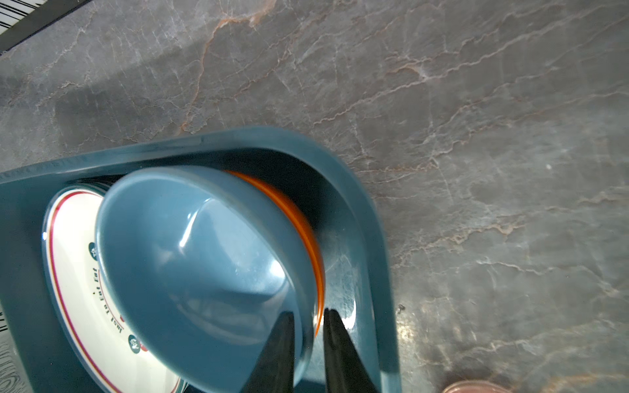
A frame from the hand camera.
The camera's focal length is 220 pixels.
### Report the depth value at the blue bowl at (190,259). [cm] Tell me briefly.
The range from the camera to the blue bowl at (190,259) is 13.3 centimeters.

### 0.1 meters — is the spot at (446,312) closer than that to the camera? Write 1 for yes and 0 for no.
0

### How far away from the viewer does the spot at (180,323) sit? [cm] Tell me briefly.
The estimated depth of the spot at (180,323) from the camera is 13.1 centimeters.

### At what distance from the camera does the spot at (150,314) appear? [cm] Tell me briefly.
From the viewpoint of this photo, the spot at (150,314) is 12.6 centimeters away.

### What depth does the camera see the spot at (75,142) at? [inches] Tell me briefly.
Seen from the camera, the spot at (75,142) lies at a depth of 9.6 inches.

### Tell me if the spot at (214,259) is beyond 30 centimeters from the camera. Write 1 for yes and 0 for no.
0

